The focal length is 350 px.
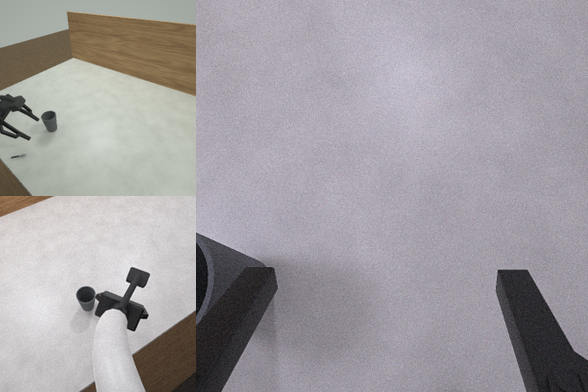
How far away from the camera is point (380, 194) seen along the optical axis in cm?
27.2

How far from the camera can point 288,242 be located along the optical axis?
27.2cm

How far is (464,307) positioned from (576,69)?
212mm

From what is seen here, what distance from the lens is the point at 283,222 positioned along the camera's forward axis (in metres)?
0.277

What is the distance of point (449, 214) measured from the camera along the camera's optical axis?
26.1 cm

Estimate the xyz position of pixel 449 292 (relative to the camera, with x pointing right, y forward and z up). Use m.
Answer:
(0.040, 0.247, -0.067)

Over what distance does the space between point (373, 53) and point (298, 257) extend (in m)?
0.186

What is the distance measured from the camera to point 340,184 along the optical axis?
10.99 inches

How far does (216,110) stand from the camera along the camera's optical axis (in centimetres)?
31.3

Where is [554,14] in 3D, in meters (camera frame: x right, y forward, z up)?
(0.143, 0.295, 0.161)

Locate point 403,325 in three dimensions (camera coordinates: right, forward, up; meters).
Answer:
(0.009, 0.245, -0.088)

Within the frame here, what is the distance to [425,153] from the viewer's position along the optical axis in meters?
0.276

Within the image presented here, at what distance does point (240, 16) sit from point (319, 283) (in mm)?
267

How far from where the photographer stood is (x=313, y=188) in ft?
0.922

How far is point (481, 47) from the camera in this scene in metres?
0.295
